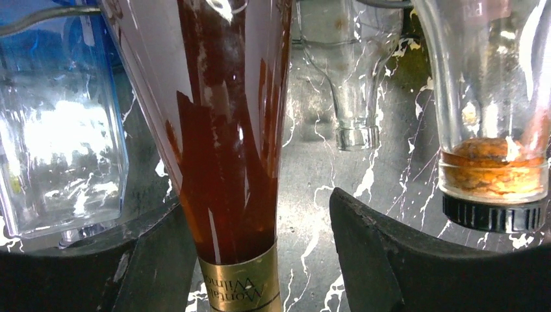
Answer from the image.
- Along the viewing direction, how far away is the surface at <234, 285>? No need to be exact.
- 0.09 m
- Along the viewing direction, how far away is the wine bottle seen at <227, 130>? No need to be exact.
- 0.08 m
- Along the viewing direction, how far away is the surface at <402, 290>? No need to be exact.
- 0.07 m
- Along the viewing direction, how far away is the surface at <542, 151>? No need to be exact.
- 0.08 m
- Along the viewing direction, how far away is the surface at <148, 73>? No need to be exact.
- 0.08 m
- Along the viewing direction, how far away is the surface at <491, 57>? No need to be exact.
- 0.08 m
